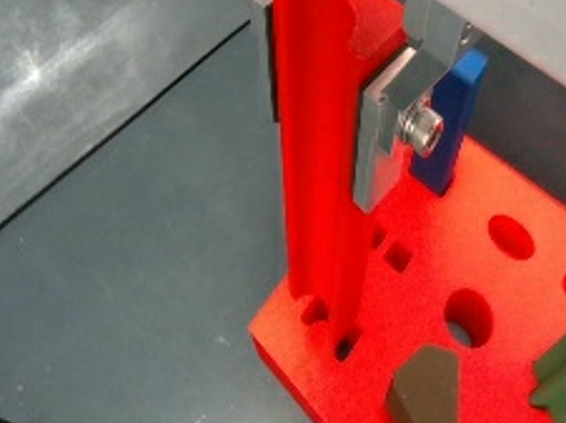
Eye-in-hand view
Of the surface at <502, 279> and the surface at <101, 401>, the surface at <502, 279> is higher.
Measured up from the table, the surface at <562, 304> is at 5 centimeters.
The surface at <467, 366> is 5 centimeters above the table.
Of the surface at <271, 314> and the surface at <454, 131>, the surface at <271, 314> is lower.
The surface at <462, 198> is 5 centimeters above the table.
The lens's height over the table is 33 centimeters.
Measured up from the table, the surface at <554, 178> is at 4 centimeters.
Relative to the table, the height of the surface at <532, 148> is 4 centimeters.
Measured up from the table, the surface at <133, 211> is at 0 centimeters.
